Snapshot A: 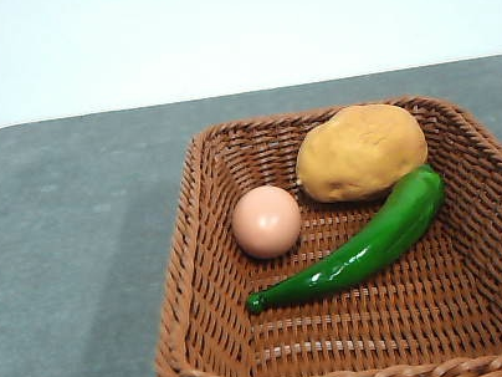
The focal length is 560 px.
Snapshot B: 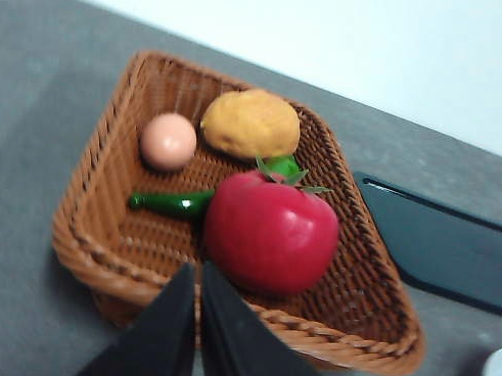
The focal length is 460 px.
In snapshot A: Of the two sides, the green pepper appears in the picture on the right.
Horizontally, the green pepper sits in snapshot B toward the left.
